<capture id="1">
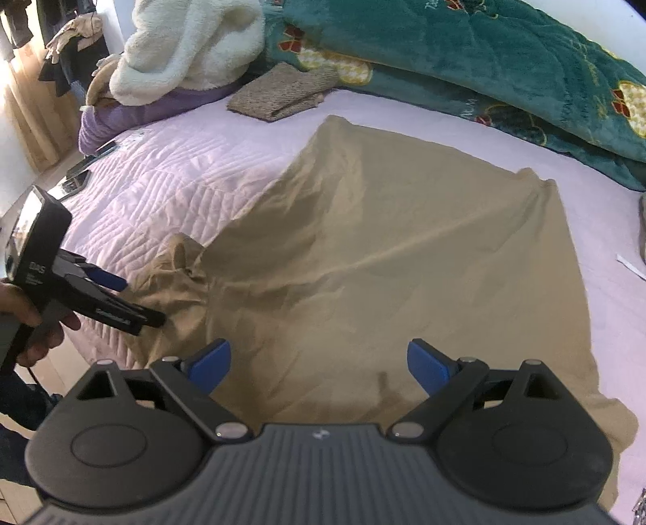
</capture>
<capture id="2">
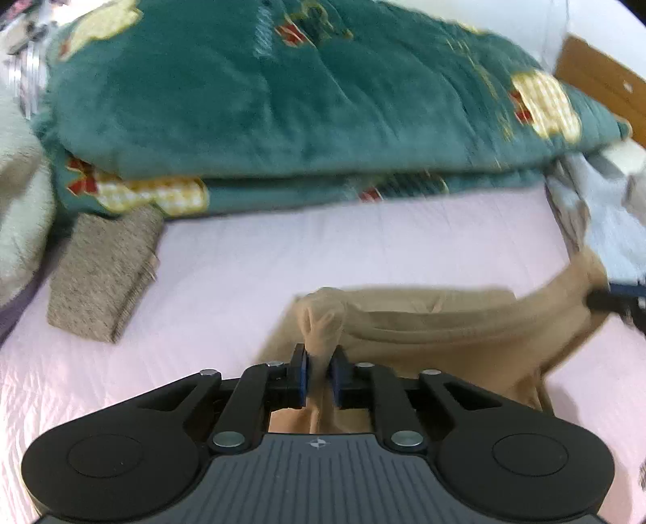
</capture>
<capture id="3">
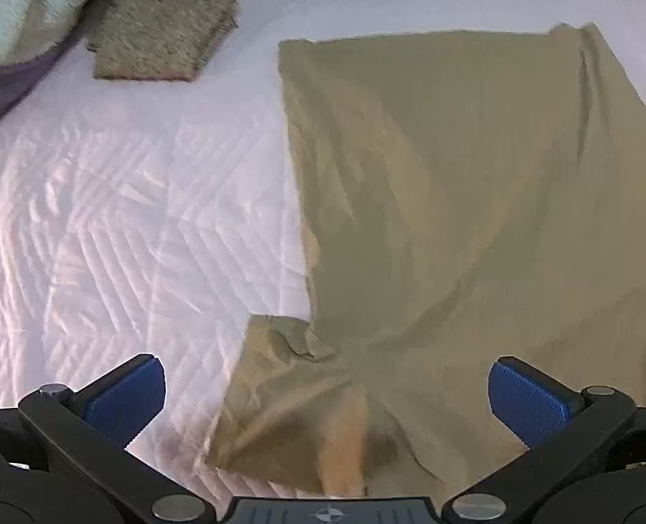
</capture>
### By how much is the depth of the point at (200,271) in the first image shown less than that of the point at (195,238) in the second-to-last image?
15.4cm

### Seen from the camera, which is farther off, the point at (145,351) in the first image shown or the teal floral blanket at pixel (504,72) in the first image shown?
The teal floral blanket at pixel (504,72) in the first image shown

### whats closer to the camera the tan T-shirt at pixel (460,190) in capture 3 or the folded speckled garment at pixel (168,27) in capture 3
The tan T-shirt

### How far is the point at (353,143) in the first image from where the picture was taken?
47.2cm

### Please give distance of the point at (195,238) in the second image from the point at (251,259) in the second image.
11.2cm

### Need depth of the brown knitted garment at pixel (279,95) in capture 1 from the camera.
54.6cm

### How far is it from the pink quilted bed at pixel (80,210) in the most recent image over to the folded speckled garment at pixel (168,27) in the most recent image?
27.4cm

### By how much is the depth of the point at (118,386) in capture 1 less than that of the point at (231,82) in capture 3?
55.8cm

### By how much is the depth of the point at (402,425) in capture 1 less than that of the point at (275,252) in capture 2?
39.7cm

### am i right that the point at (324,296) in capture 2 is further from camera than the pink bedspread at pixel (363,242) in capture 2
No

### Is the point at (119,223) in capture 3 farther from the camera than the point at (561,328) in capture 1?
Yes

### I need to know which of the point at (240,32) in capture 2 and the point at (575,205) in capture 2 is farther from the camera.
The point at (575,205) in capture 2

